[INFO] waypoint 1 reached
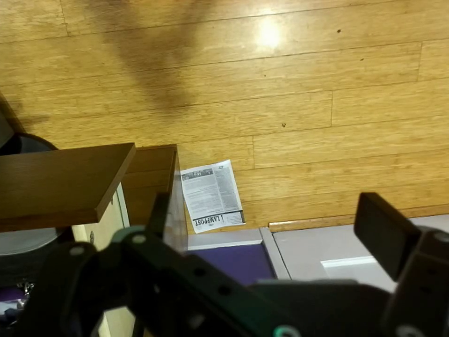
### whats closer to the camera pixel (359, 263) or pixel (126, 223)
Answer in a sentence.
Pixel (126, 223) is the nearer one.

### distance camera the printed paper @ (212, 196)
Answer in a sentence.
I'd estimate 1.41 m.

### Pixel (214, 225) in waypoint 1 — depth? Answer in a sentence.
I'd say 1.45 m.

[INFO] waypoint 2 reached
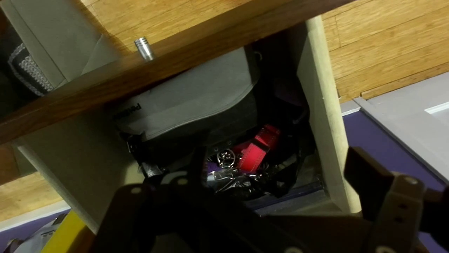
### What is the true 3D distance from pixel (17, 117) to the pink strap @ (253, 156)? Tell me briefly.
Somewhere around 0.26 m.

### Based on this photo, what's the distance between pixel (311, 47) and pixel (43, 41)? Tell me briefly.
roughly 1.19 m

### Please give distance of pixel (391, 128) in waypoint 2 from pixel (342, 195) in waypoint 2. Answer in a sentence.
I get 0.87 m.

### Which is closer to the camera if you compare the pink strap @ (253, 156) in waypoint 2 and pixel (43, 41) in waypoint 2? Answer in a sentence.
The pink strap @ (253, 156) in waypoint 2 sits closer.

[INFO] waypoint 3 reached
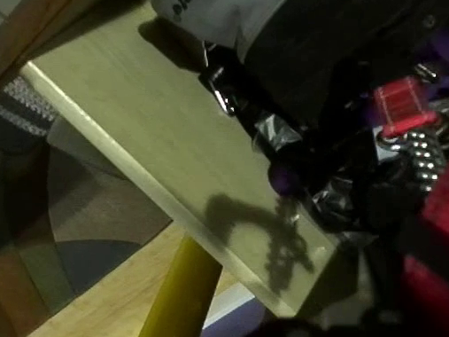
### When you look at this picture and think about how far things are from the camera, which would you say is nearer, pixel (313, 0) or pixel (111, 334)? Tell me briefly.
Going with pixel (313, 0).

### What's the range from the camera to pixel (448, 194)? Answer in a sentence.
It's 0.13 m away.

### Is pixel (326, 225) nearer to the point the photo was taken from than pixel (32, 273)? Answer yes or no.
yes

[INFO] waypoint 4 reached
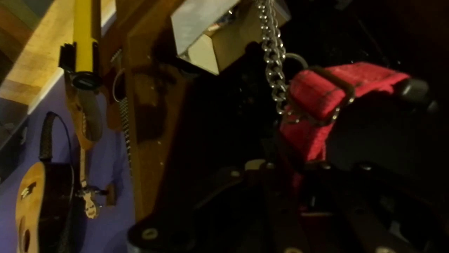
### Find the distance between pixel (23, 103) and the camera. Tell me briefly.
Around 2.26 m.

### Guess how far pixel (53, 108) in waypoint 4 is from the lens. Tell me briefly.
1.95 m from the camera.

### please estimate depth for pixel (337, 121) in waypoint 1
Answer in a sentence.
The camera is 1.35 m from pixel (337, 121) in waypoint 1.

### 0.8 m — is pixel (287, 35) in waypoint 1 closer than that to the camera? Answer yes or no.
no

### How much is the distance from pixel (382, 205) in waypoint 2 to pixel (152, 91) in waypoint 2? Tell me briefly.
Roughly 0.25 m.

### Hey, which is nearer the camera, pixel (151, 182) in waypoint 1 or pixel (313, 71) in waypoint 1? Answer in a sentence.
Pixel (151, 182) in waypoint 1 is closer.

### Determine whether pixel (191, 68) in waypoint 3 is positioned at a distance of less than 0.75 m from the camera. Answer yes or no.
yes

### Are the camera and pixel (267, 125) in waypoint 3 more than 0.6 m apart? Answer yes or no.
no

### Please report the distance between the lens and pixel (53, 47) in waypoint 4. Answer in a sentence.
It's 1.77 m away.

